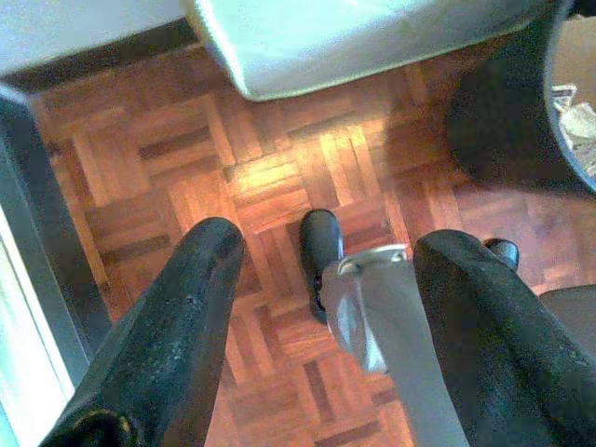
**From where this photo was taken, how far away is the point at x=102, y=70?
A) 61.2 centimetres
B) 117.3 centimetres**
A) 61.2 centimetres

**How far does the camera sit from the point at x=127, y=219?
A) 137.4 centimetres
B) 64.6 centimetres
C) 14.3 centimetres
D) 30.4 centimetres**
B) 64.6 centimetres

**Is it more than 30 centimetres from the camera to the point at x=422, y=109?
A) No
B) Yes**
B) Yes

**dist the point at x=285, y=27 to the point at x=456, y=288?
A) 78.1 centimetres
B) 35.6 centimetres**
B) 35.6 centimetres

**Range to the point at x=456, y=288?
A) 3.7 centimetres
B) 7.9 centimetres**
B) 7.9 centimetres

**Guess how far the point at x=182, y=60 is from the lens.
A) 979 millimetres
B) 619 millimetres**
B) 619 millimetres

